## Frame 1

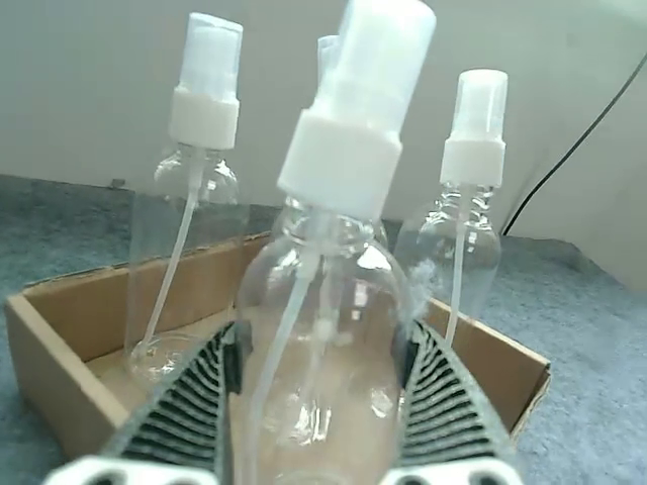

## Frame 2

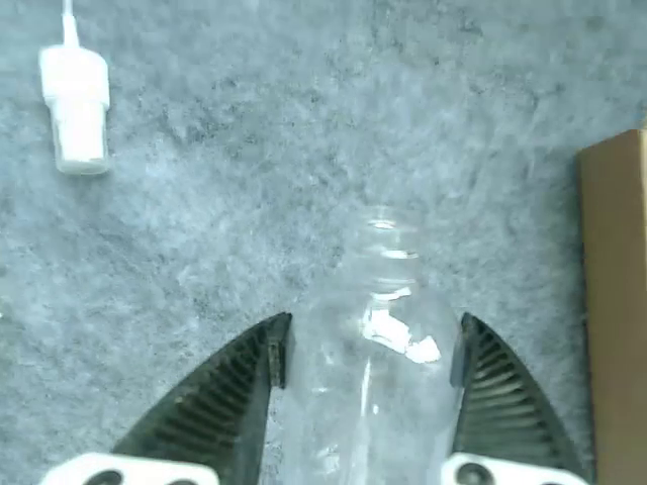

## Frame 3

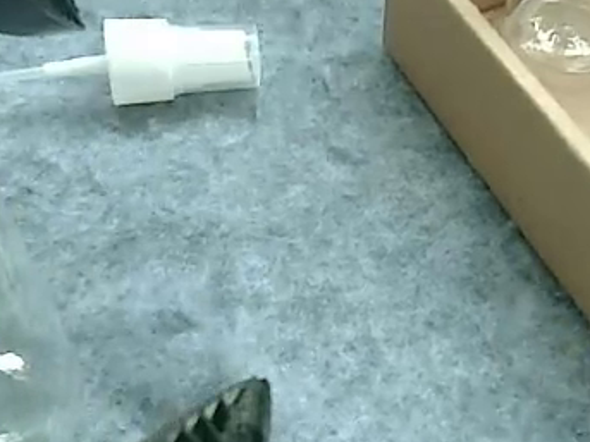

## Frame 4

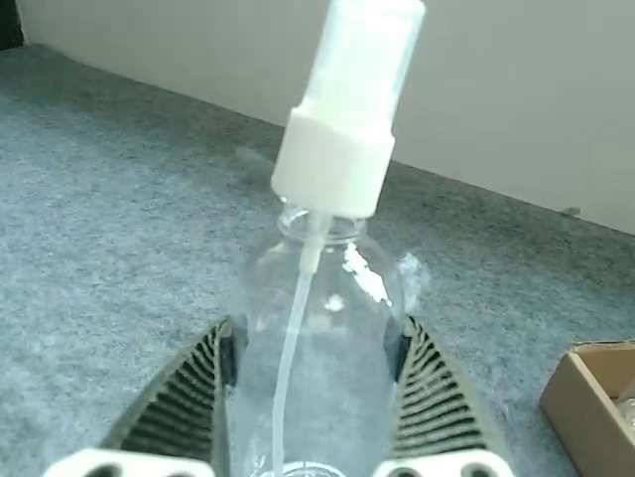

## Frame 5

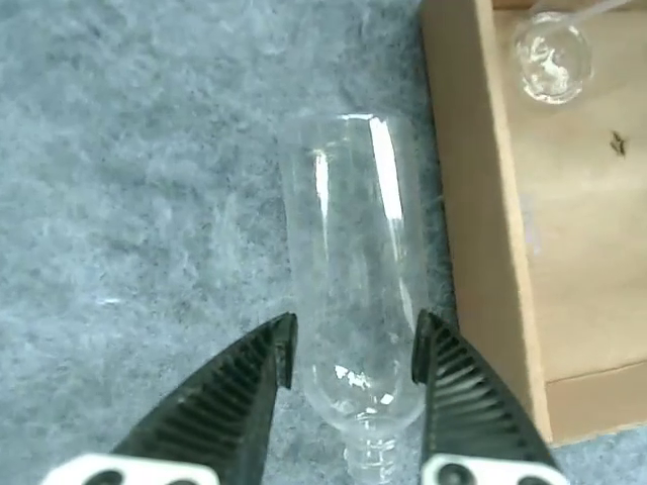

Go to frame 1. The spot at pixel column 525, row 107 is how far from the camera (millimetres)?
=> Approximately 449 millimeters.
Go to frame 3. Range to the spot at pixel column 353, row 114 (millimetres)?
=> Approximately 226 millimeters.
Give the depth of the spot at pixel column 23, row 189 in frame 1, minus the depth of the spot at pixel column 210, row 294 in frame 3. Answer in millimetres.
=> 135 millimeters.
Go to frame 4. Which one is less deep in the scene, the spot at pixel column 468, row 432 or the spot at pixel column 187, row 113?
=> The spot at pixel column 468, row 432.
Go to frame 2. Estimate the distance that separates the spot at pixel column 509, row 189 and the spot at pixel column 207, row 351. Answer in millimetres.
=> Approximately 148 millimeters.
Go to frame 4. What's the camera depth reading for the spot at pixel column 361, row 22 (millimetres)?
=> Approximately 73 millimeters.
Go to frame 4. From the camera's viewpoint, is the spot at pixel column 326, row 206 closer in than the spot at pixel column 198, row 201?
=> Yes.
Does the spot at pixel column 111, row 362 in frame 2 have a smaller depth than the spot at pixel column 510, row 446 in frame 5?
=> No.
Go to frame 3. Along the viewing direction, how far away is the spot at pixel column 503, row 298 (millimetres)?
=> Approximately 195 millimeters.
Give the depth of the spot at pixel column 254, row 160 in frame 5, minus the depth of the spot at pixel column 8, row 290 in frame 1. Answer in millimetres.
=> -67 millimeters.
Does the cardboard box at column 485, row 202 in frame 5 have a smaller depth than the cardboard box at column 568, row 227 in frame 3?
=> Yes.
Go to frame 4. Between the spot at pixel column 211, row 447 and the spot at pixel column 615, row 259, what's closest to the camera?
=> The spot at pixel column 211, row 447.
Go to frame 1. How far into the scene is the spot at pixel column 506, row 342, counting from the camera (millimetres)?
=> Approximately 206 millimeters.
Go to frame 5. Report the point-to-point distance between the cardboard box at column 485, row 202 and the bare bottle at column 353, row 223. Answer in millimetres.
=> Approximately 46 millimeters.
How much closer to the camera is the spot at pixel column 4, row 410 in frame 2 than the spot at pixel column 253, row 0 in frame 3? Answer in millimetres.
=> 65 millimeters.
